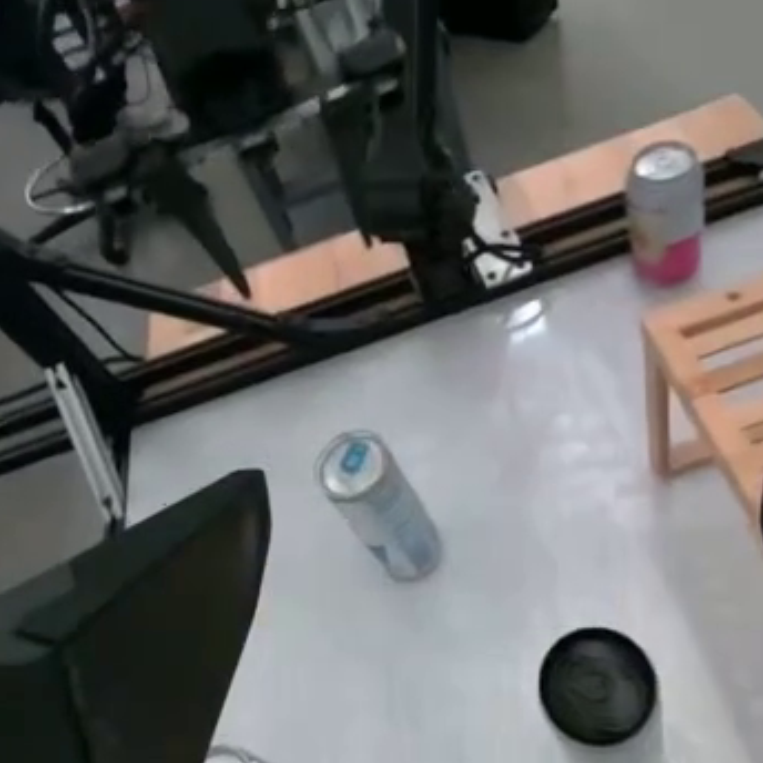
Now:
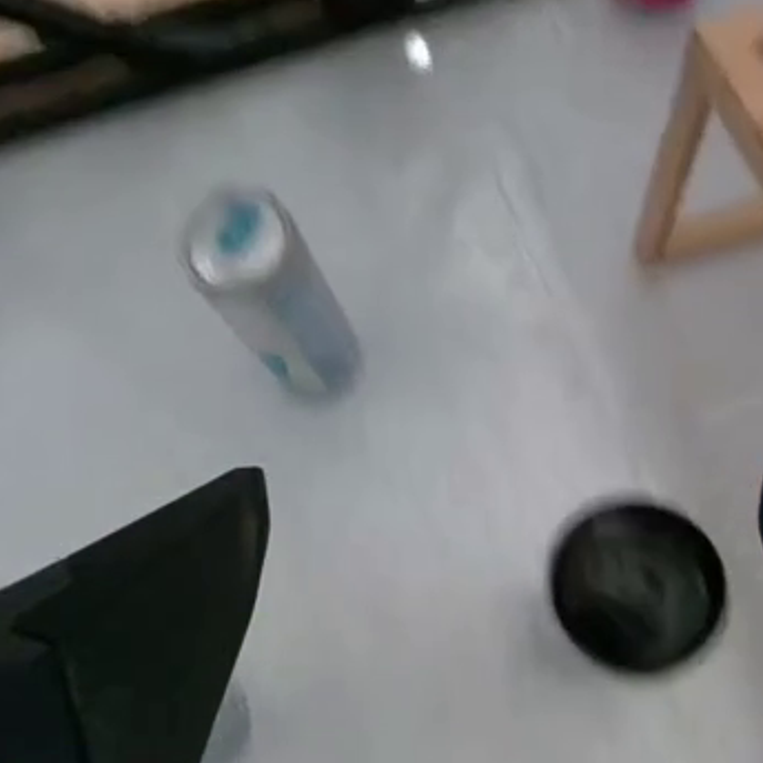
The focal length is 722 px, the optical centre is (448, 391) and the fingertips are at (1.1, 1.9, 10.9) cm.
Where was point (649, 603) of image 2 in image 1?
[603, 696]
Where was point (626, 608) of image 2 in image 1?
[587, 699]
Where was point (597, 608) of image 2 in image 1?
[566, 698]
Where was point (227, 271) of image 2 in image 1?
[346, 486]
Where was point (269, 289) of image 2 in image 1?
[373, 496]
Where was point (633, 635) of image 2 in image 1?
[592, 717]
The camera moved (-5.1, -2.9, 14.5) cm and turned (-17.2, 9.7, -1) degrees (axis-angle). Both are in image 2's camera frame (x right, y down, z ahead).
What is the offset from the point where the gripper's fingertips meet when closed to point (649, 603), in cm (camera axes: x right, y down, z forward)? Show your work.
In image 1: (603, 696)
Lens distortion: small
Corrected for the turn = (603, 696) rotated by (17.2, -9.7, 1) degrees = (468, 461)
Shift in x = 468 − 649 = -181 px
Pixels from centre = 468 − 448 = 20 px
Depth = (focal length × move right − pixels from centre × move ahead) ÷ shift = (722 × (-5.1) − 20 × 14.5) ÷ (-181) = (-3682.2 − 290) ÷ (-181) = -3972.2 ÷ (-181) = 21.9 cm
Right of the camera = (x − centre x) × depth ÷ focal length = (649 − 448) × 21.9 ÷ 722 = 6.1 cm
Down from the camera = (y − centre y) × depth ÷ focal length = (603 − 391) × 21.9 ÷ 722 = 6.4 cm
From the fingertips = (right, down, depth) − fingertips = (6.1, 6.4, 21.9) − (1.1, 1.9, 10.9) = (5.0, 4.5, 11.0) cm
Between the fingers? no
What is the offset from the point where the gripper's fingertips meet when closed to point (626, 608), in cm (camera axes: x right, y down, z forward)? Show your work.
In image 1: (587, 699)
Lens distortion: small
Corrected for the turn = (587, 699) rotated by (17.2, -9.7, 1) degrees = (453, 463)
Shift in x = 453 − 626 = -173 px
Pixels from centre = 453 − 448 = 5 px
Depth = (focal length × move right − pixels from centre × move ahead) ÷ shift = (722 × (-5.1) − 5 × 14.5) ÷ (-173) = (-3682.2 − 72.5) ÷ (-173) = -3754.7 ÷ (-173) = 21.7 cm
Right of the camera = (x − centre x) × depth ÷ focal length = (626 − 448) × 21.7 ÷ 722 = 5.3 cm
Down from the camera = (y − centre y) × depth ÷ focal length = (608 − 391) × 21.7 ÷ 722 = 6.5 cm
From the fingertips = (right, down, depth) − fingertips = (5.3, 6.5, 21.7) − (1.1, 1.9, 10.9) = (4.2, 4.6, 10.8) cm
Between the fingers? no
